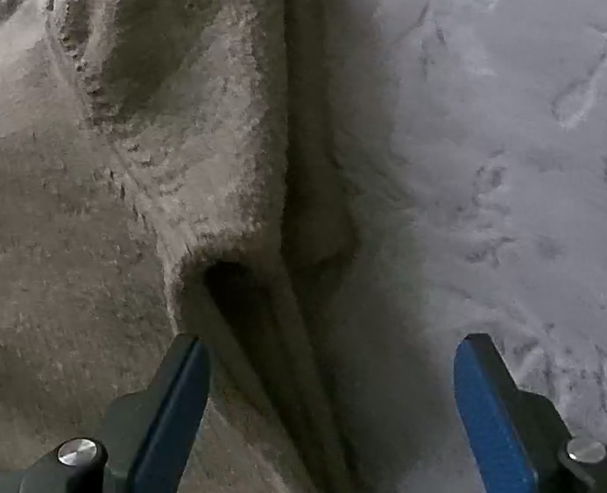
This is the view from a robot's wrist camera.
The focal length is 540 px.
Q: Tell me the distance between pixel (x=480, y=270) and pixel (x=194, y=364). Report lengths in millimetres. Leave out the unit.
A: 82
Q: Is the distance from the camera to pixel (x=347, y=137) greater than the distance to pixel (x=61, y=226)?
A: no
Q: How far away from the viewer does pixel (x=194, y=364) sit in millimetres? Leave out the unit.
A: 113
Q: In this image, is pixel (x=338, y=305) over 90 millimetres away from the camera?
A: yes
Q: Quick one: pixel (x=321, y=241) or pixel (x=480, y=270), which is farther out from the camera?
A: pixel (x=321, y=241)
Q: Can you tell how far pixel (x=238, y=447) is from the camera in millimetres? Leave out the unit.
A: 155
Q: Give me the direct distance from pixel (x=347, y=137) to pixel (x=321, y=241). Report lengths in millimetres. Leave out the unit.
A: 34
